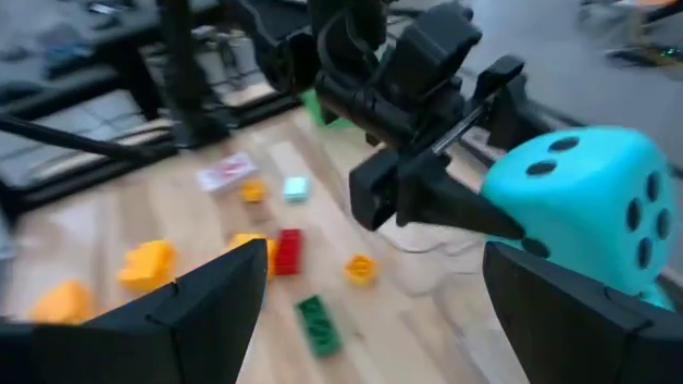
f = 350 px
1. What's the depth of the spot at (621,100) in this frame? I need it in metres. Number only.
2.193
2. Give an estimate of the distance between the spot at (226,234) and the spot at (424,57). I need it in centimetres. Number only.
42.8
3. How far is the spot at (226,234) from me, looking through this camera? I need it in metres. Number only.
0.547
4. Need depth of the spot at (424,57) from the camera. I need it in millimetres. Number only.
217
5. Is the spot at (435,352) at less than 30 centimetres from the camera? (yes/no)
no
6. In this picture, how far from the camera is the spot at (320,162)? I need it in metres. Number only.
0.644
